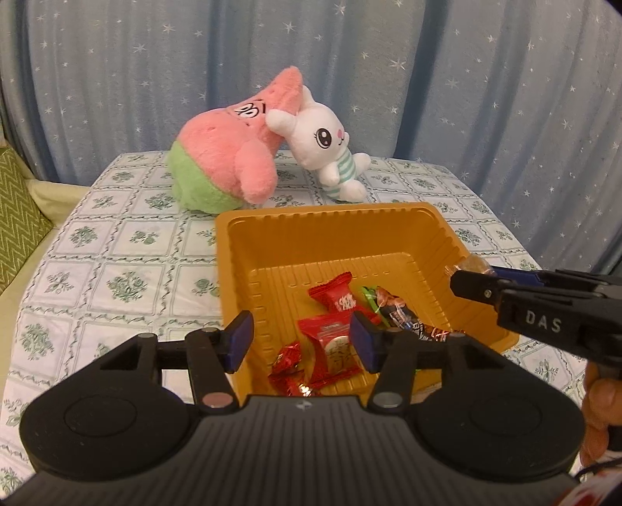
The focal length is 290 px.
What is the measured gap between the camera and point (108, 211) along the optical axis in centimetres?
37.6

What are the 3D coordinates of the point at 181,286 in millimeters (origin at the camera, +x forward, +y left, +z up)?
(299, 134, -44)

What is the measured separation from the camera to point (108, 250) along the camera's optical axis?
1.045 ft

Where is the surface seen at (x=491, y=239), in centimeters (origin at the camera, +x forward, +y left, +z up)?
(44.6, -34.1, 1.2)

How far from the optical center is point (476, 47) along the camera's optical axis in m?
0.48

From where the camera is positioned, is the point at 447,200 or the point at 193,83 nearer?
the point at 447,200

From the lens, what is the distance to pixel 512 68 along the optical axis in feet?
1.69

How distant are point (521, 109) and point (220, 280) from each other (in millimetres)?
853

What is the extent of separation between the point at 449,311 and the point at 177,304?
30.9cm

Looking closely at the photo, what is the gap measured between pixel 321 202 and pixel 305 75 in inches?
14.39

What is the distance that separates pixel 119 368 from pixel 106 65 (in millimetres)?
889

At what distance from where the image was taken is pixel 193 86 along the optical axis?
631mm

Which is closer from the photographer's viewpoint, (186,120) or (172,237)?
(172,237)

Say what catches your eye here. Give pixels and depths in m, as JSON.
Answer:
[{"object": "orange tray", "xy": [271, 218], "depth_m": 0.300}, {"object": "dark wrapper", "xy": [400, 315], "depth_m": 0.270}, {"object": "larger red packet", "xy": [330, 342], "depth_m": 0.227}, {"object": "crinkled red foil sweet", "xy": [288, 359], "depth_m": 0.236}]

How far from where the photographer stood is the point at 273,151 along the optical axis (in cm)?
40.4

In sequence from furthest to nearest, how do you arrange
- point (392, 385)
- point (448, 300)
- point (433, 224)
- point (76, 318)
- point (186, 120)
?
point (186, 120) > point (433, 224) > point (448, 300) > point (76, 318) > point (392, 385)

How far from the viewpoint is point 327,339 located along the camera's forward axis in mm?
228

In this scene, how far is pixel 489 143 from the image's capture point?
2.214 feet
